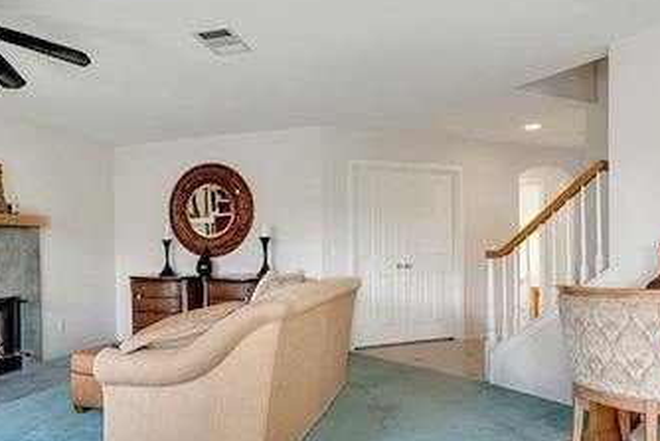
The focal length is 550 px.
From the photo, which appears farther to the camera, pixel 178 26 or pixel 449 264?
pixel 449 264

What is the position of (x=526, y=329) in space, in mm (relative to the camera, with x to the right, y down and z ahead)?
(1413, 829, 4320)

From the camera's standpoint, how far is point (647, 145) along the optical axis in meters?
3.66

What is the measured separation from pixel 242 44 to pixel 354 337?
3.54m

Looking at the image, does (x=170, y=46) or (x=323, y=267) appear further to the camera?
(x=323, y=267)

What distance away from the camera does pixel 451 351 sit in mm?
5993

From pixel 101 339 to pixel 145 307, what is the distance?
0.90 metres

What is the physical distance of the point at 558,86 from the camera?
5.07 m

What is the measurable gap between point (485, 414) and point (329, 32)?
2.62m

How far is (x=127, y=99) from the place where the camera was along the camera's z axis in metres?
4.53

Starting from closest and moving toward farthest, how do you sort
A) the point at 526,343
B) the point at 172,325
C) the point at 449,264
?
the point at 172,325 < the point at 526,343 < the point at 449,264

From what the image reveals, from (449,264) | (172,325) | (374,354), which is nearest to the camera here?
(172,325)

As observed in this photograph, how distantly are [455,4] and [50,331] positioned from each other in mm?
4749

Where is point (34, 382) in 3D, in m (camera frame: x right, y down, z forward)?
(-2.50, 1.37, 4.21)

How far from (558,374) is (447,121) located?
9.20 ft

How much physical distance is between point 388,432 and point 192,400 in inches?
53.5

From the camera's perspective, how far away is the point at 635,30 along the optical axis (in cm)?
367

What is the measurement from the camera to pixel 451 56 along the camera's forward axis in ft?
12.9

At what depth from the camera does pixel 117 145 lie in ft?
20.8

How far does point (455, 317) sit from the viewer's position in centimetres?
673

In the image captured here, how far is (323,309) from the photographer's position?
3.20 meters

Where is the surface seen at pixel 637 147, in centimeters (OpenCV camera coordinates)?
(179, -41, 370)

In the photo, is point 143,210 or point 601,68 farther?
point 143,210
